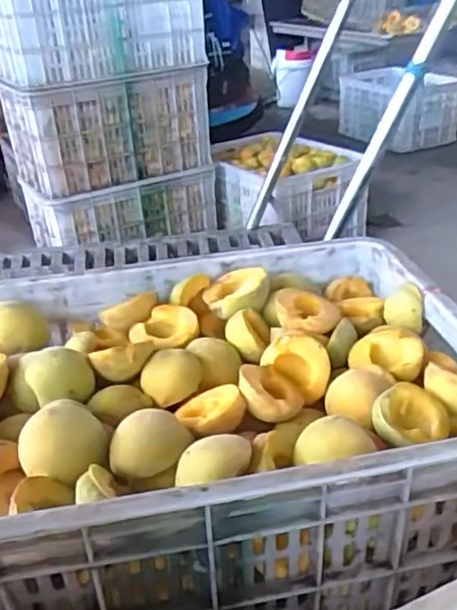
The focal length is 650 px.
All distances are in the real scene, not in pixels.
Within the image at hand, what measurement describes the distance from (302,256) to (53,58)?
1.131 m

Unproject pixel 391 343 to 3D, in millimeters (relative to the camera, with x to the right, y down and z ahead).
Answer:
(145, 35, 575)

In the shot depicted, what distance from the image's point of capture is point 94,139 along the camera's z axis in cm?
176.7

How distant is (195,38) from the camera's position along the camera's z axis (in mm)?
1784

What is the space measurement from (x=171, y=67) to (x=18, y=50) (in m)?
0.413

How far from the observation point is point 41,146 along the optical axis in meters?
1.711

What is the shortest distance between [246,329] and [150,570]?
0.861ft

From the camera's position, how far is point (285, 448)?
18.98 inches

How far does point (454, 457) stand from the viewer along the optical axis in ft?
1.434

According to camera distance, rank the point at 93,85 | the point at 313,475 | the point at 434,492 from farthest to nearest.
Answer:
the point at 93,85
the point at 434,492
the point at 313,475

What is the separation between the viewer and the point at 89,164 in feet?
5.872

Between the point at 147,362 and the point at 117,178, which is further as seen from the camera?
the point at 117,178

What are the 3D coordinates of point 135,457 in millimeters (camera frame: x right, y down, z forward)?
(-70, 116, 477)

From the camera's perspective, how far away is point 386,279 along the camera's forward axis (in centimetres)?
74.5

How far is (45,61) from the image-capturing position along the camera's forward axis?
1599 mm

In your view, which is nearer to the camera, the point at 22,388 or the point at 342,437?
the point at 342,437

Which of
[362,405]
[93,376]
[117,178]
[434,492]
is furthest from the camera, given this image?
[117,178]

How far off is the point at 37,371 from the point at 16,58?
125.5 cm

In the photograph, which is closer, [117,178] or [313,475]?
[313,475]

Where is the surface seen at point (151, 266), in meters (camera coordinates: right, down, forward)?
(-0.084, -0.040, 0.712)

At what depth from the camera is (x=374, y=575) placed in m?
0.481

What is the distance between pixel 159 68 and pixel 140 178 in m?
0.304

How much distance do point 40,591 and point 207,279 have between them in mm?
369
